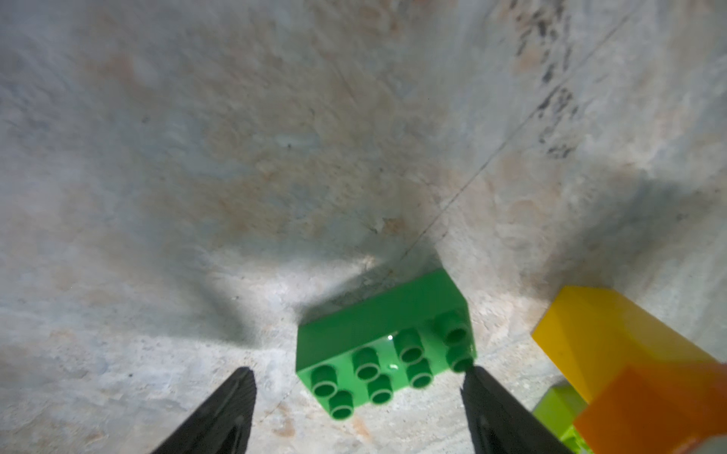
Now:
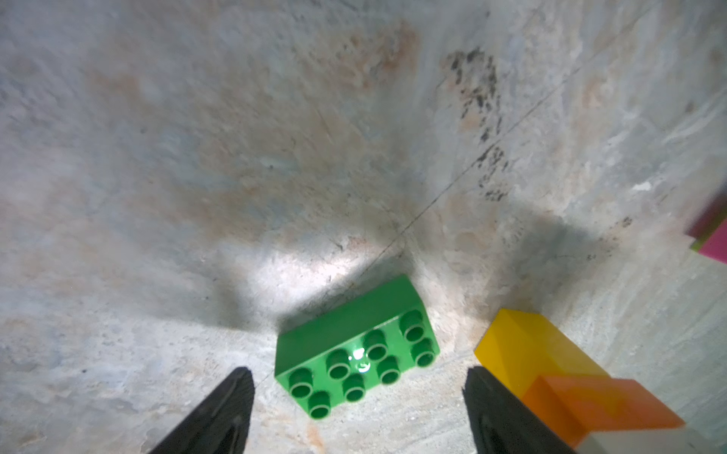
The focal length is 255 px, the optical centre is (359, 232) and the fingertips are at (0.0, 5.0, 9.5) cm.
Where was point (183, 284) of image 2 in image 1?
[211, 285]
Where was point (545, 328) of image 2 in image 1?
[618, 304]
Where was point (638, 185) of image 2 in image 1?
out of view
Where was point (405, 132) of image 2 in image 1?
[445, 84]
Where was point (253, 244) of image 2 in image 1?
[278, 236]
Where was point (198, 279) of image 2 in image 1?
[226, 279]
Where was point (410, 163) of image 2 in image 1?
[453, 122]
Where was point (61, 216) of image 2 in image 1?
[80, 224]
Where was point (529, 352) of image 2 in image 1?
[606, 335]
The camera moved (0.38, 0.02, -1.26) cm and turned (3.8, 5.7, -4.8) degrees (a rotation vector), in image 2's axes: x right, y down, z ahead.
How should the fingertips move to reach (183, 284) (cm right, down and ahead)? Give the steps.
Match in image 1: (211, 285)
Lens distortion: small
Without the rotation = (211, 285) rotated by (-3.8, -5.7, 4.8) degrees = (167, 292)
Shift in x = 167 − 183 = -16 px
Pixels from centre = 167 − 359 = -192 px
Depth = (focal length × move right − pixels from centre × move ahead) ÷ shift = (255 × 0.38 − (-192) × (-1.26)) ÷ (-16) = (96.9 − 241.92) ÷ (-16) = -145.02 ÷ (-16) = 9.1 cm
Right of the camera ≈ -6.3 cm
Down from the camera ≈ 1.7 cm
From the fingertips = (right, down, depth) − fingertips = (-6.3, 1.7, 9.1) − (0.0, 5.0, 9.5) = (-6.3, -3.3, -0.4) cm
Would closing now pinch that exact spot? no
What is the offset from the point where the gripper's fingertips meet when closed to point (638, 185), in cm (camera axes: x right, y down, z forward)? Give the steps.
Match in image 1: out of view, so can't triangulate
Estimated depth ≈ 12.2 cm
Right of the camera ≈ 13.4 cm
Down from the camera ≈ -2.1 cm
From the fingertips = (right, down, depth) − fingertips = (13.4, -2.1, 12.2) − (0.0, 5.0, 9.5) = (13.4, -7.1, 2.7) cm
Would closing now pinch that exact spot? no
